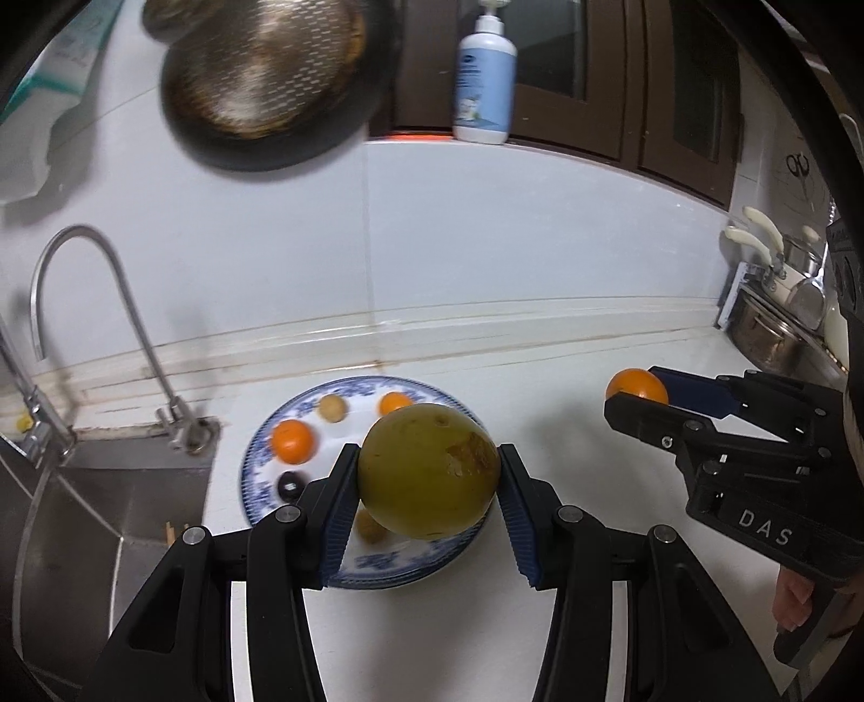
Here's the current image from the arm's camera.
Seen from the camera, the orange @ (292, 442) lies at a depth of 25.3 cm.
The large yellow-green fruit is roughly 4.3 cm across.
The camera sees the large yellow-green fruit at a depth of 8.9 cm.
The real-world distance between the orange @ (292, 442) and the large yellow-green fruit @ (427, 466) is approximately 20.1 cm.
